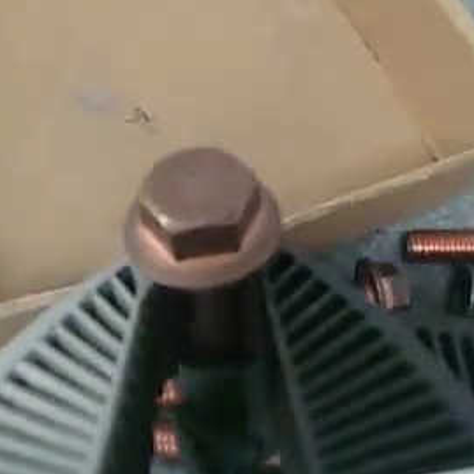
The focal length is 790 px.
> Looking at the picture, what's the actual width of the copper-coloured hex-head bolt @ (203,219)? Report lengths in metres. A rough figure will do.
Around 0.02 m, I'd say.
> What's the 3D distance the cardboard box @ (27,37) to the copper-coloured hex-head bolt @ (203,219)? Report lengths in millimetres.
161 mm
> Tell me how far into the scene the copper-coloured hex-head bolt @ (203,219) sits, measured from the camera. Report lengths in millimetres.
Depth: 101 mm.
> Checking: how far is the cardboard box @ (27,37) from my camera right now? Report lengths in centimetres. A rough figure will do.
Roughly 24 cm.
